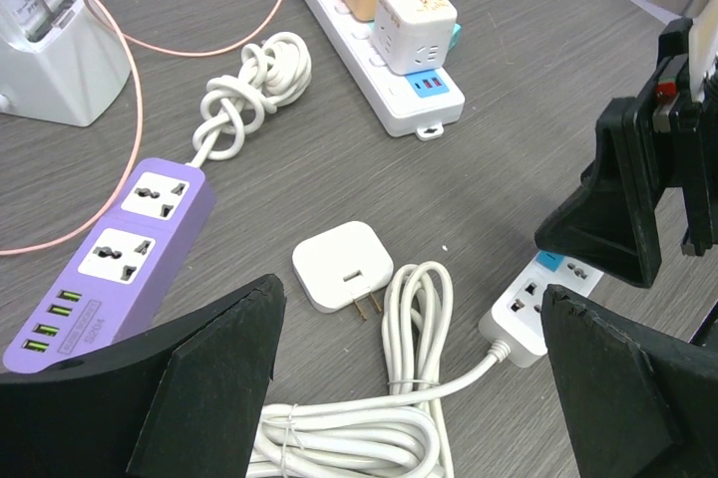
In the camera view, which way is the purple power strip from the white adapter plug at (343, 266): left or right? Left.
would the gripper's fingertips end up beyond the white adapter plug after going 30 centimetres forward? Yes.
